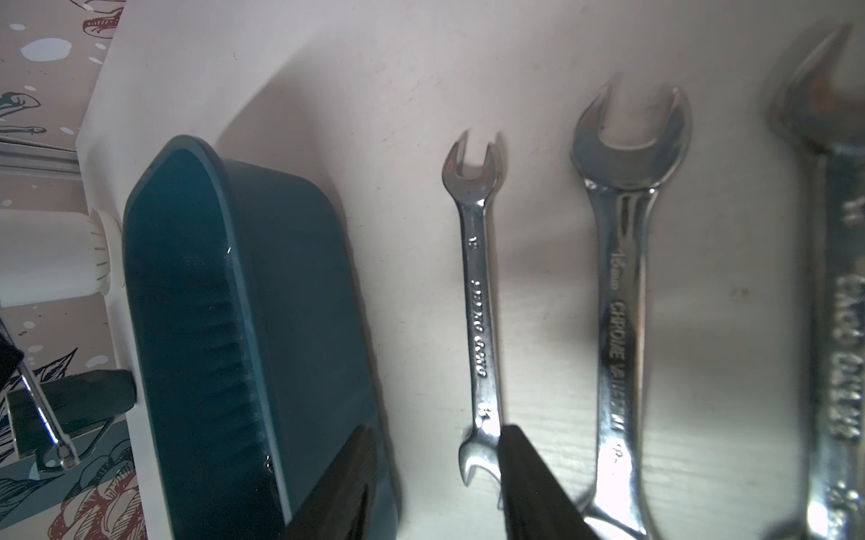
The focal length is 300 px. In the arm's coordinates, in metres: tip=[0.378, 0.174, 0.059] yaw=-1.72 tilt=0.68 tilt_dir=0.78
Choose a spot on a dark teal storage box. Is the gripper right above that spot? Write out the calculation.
Dark teal storage box: pixel (266, 280)
Going straight down, the gripper lands at: (488, 386)
Error right in the picture ~ -0.074 m
Error up in the picture ~ 0.043 m
Picture right, in the arm's axes = (cos(yaw), sin(yaw)) = (cos(-1.72), sin(-1.72)) = (-0.149, -0.989)
Picture up, in the arm's axes = (-sin(yaw), cos(yaw)) = (0.989, -0.149)
Move = error right * picture right + error up * picture up = -0.074 * (-0.149, -0.989) + 0.043 * (0.989, -0.149) = (0.054, 0.067) m
New position = tip + move = (0.378, 0.174) + (0.054, 0.067) = (0.432, 0.241) m
Length of the move = sqrt(0.054**2 + 0.067**2) = 0.086 m
Lined up (within 0.02 m)? 0.086 >= 0.02, so no
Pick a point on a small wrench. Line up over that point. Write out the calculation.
Small wrench: pixel (470, 192)
Going straight down, the gripper lands at: (488, 386)
Error right in the picture ~ -0.010 m
Error up in the picture ~ 0.077 m
Picture right, in the arm's axes = (cos(yaw), sin(yaw)) = (cos(-1.72), sin(-1.72)) = (-0.149, -0.989)
Picture up, in the arm's axes = (-sin(yaw), cos(yaw)) = (0.989, -0.149)
Move = error right * picture right + error up * picture up = -0.010 * (-0.149, -0.989) + 0.077 * (0.989, -0.149) = (0.078, -0.002) m
New position = tip + move = (0.378, 0.174) + (0.078, -0.002) = (0.456, 0.172) m
Length of the move = sqrt(0.078**2 + (-0.002)**2) = 0.078 m
Lined up before moving (within 0.02 m)? 0.078 >= 0.02, so no
